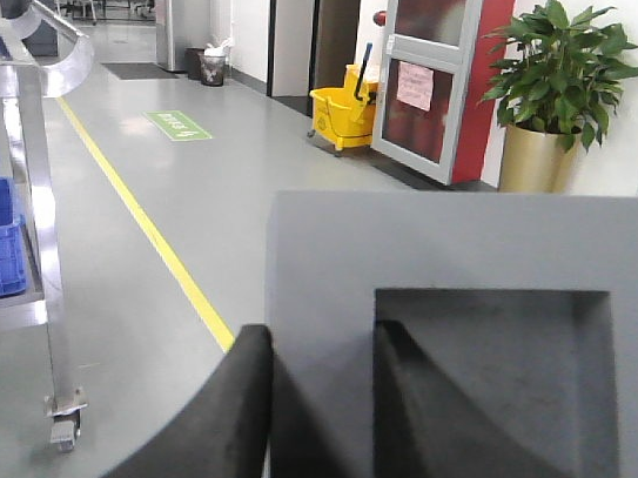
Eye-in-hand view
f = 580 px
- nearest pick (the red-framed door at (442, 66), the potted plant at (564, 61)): the potted plant
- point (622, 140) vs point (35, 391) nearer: point (35, 391)
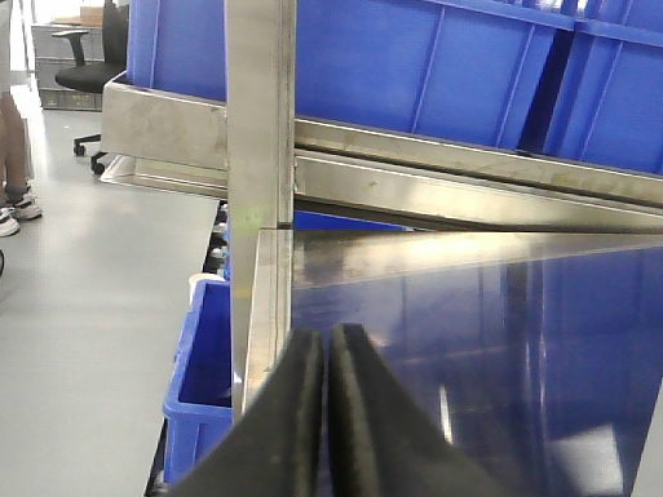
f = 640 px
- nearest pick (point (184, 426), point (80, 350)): point (184, 426)
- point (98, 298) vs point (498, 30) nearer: point (498, 30)
